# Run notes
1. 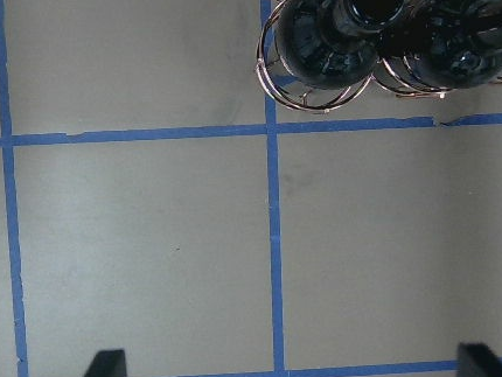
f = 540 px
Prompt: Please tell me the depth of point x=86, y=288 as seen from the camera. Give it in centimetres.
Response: 51.6 centimetres

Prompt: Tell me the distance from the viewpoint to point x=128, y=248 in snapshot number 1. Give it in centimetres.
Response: 51.2 centimetres

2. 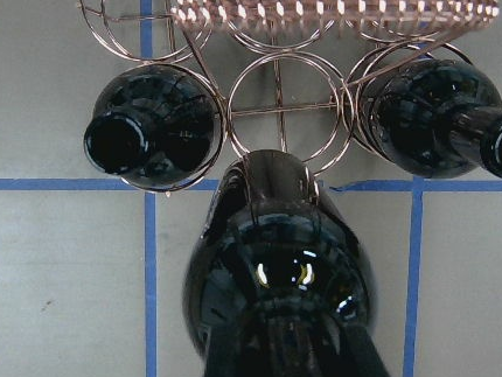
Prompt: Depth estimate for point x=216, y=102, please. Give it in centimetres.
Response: 34.4 centimetres

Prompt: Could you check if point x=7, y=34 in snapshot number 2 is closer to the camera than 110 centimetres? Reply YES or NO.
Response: YES

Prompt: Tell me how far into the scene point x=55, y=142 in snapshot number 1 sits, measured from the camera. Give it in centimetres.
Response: 49.7 centimetres

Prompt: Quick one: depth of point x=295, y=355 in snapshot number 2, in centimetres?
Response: 13.7 centimetres

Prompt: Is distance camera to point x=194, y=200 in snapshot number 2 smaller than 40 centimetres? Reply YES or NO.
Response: NO

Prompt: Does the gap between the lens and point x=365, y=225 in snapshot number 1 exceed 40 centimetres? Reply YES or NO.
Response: YES

